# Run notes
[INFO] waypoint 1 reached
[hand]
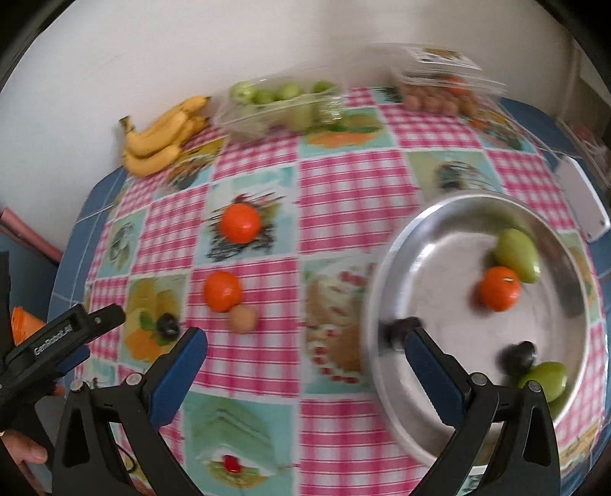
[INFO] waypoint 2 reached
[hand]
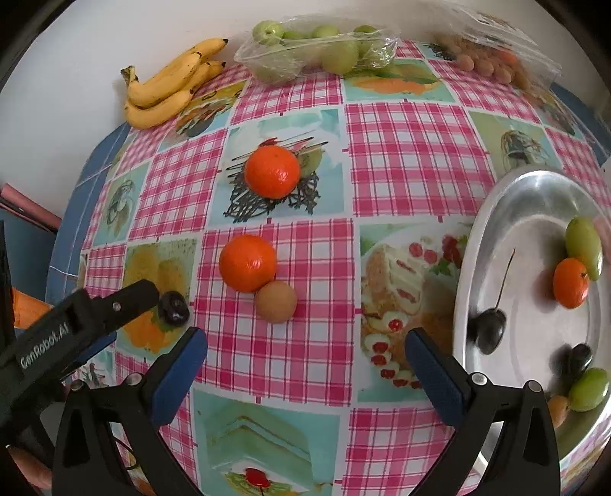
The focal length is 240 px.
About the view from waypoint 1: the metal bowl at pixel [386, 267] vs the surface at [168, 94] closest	metal bowl at pixel [386, 267]
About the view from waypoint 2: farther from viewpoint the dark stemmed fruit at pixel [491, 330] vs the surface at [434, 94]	surface at [434, 94]
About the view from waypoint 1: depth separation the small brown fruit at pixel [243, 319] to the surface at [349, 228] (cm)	3.1
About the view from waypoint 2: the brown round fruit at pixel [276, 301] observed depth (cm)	13.2
